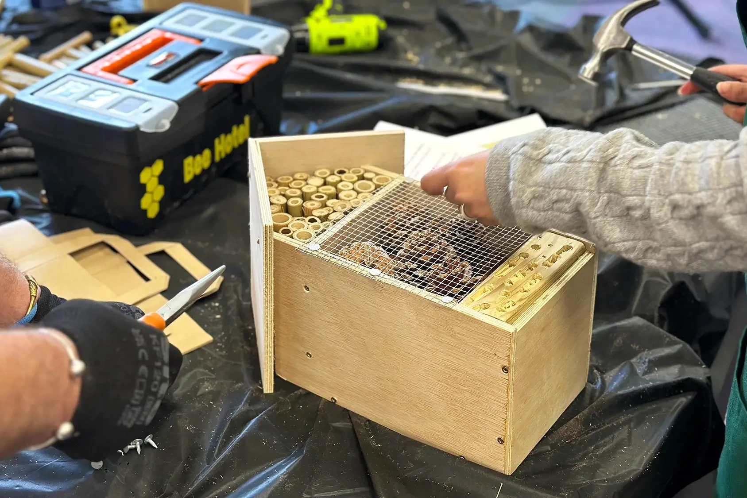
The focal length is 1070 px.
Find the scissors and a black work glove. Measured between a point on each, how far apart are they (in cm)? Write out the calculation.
Scissors: pixel (181, 302), depth ≈ 117.2 cm
Black work glove: pixel (113, 376), depth ≈ 97.9 cm
Difference across the image ≈ 6.5 cm
Depth difference = 117.2 − 97.9 = 19.3 cm
Total distance = √(difference across the image² + depth difference²) = √(6.5² + 19.3²) = 20.4 cm
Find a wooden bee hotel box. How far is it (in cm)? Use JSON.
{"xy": [413, 299], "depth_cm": 115.5}
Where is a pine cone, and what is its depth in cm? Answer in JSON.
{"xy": [424, 250], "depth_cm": 124.3}
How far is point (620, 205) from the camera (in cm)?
103.0
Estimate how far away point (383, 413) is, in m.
1.267
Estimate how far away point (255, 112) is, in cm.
177.3
